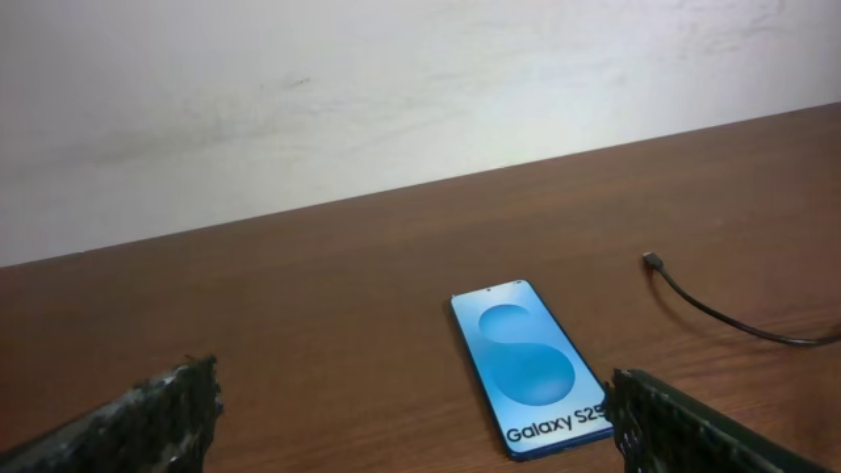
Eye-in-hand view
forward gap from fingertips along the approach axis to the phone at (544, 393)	13.8cm.
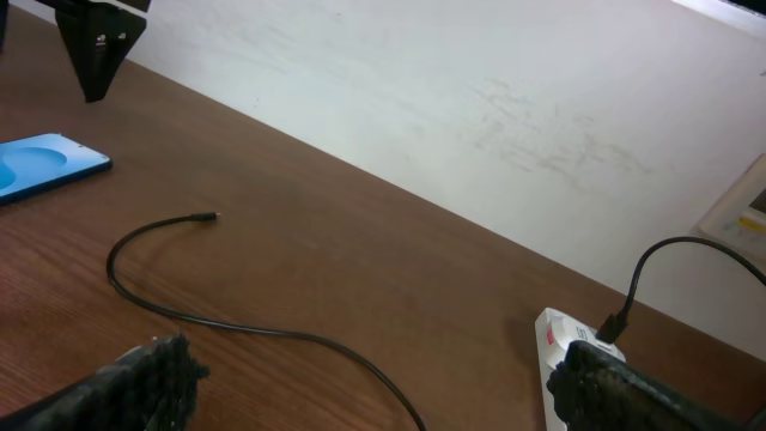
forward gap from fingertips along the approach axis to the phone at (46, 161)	27.7cm.
